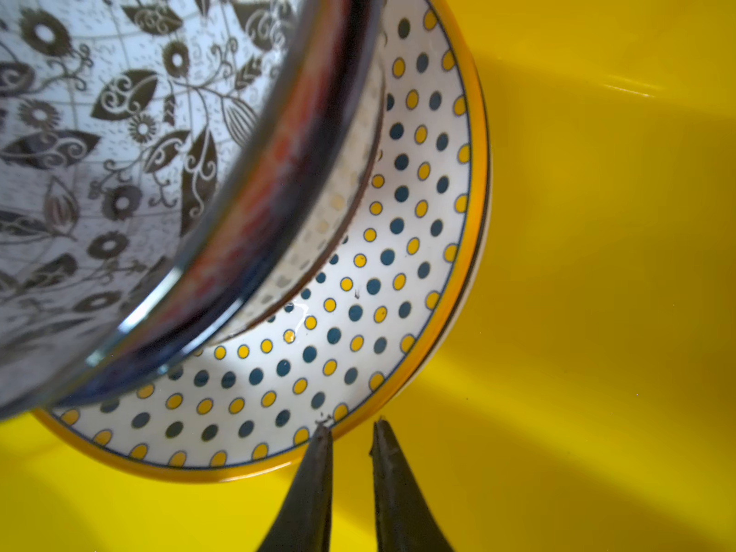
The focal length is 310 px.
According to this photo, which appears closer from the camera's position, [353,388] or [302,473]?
[302,473]

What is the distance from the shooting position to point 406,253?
0.130 m

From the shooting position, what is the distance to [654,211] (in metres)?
0.133

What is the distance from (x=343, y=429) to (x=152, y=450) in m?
0.075

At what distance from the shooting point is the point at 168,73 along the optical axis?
0.372ft

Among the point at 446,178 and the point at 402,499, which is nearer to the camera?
the point at 402,499

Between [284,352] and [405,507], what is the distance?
8.4 cm

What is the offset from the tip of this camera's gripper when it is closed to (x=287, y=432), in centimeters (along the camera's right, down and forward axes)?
(-2.5, 1.0, 2.5)

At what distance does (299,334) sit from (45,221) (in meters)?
0.102

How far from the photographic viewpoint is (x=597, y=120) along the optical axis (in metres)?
0.136

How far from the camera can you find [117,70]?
0.111 m

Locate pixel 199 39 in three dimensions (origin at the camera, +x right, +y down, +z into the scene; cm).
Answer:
(-6.2, -8.2, 10.7)

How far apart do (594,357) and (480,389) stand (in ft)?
0.156

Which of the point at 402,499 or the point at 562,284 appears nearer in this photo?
the point at 402,499

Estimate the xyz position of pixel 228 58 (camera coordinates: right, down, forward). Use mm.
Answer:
(-52, -75, 109)

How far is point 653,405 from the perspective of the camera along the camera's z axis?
134mm

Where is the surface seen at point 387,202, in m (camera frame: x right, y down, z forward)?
(0.008, -0.030, 0.134)

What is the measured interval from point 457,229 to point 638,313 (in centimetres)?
8.3

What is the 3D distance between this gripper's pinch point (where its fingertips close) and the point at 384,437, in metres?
0.016

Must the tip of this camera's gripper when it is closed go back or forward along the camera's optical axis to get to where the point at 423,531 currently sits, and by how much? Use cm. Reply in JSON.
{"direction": "back", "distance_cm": 3.6}

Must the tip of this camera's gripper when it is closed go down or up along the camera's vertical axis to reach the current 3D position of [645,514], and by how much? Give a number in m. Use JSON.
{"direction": "down", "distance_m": 0.042}

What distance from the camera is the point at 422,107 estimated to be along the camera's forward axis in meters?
0.124

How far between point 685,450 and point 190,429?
19.6 centimetres

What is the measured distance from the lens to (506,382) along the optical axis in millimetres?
143

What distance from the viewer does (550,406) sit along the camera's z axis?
14.0 centimetres
